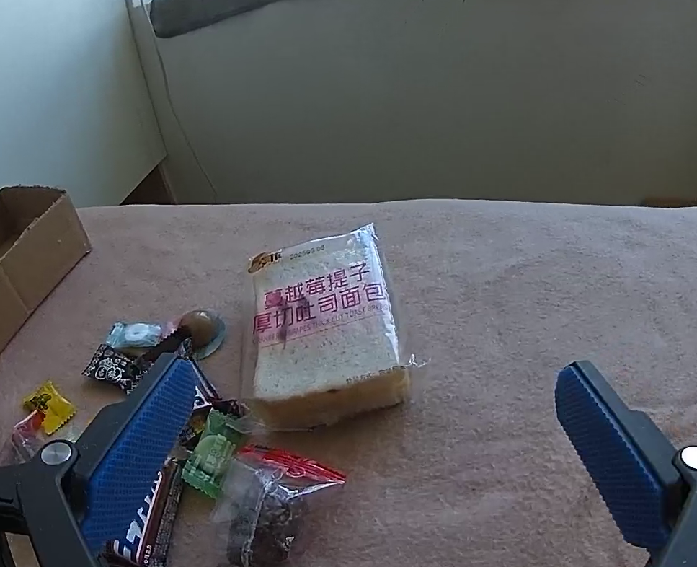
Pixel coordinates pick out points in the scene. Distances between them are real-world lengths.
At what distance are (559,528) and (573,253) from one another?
0.20 meters

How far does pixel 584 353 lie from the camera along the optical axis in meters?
0.23

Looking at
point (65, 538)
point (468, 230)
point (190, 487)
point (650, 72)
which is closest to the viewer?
point (65, 538)

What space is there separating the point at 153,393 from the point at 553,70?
73.2 centimetres

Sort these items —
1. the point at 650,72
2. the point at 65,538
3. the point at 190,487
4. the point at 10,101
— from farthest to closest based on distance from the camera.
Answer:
1. the point at 650,72
2. the point at 10,101
3. the point at 190,487
4. the point at 65,538

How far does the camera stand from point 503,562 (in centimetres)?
15.6

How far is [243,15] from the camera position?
62.5 cm

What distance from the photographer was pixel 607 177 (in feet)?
2.33

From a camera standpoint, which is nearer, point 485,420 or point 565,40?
point 485,420

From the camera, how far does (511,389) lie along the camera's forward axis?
22.4cm

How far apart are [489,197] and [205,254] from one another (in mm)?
584

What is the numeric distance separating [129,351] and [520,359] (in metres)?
0.25

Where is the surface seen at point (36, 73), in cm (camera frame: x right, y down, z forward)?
(-46.6, -28.8, 47.7)

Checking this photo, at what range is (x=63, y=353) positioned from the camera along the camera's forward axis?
28.2 centimetres

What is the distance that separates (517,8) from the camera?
0.55 meters

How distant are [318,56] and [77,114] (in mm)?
413

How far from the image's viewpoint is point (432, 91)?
2.182 ft

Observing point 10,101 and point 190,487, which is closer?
point 190,487

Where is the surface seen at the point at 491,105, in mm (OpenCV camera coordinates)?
(235, -290, 664)

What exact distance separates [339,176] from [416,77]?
0.761ft

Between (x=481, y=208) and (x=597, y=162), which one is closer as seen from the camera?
(x=481, y=208)

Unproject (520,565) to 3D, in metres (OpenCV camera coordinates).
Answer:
(0.070, 0.124, 0.152)

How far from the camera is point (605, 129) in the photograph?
650 millimetres
